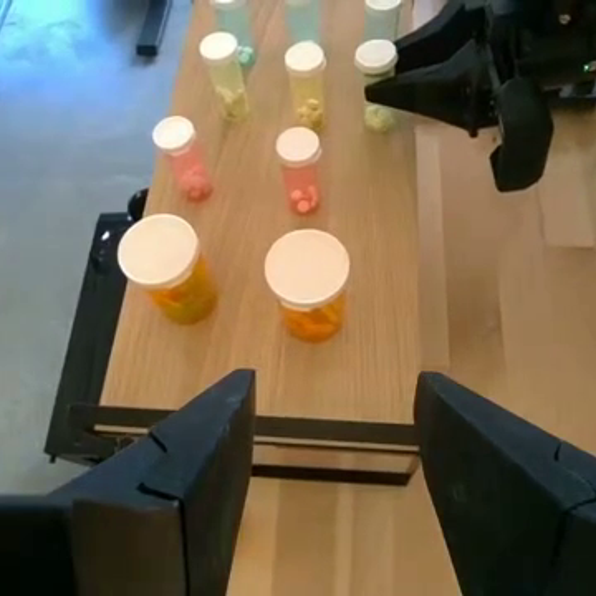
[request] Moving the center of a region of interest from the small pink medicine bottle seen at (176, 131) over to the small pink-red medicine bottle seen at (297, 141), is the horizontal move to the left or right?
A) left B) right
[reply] B
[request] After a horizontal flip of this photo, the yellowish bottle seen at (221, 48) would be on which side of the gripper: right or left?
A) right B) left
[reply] A
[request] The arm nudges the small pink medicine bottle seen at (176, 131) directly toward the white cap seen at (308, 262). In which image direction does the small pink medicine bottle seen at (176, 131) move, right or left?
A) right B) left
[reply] A
